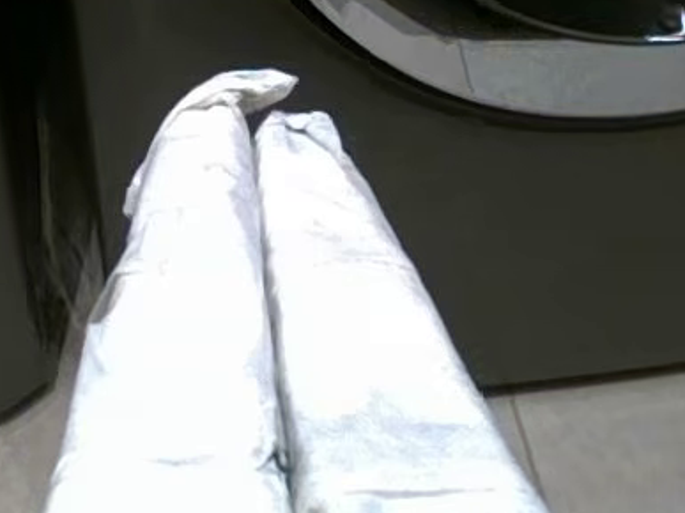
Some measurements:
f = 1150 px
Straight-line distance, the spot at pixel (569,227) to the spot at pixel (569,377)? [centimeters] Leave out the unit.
18.1
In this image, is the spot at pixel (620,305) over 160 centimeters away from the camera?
no
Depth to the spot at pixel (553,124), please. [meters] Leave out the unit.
0.751
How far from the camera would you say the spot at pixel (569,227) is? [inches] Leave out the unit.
32.9
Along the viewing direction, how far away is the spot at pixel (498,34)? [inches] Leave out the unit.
27.1
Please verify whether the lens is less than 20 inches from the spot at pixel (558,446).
no
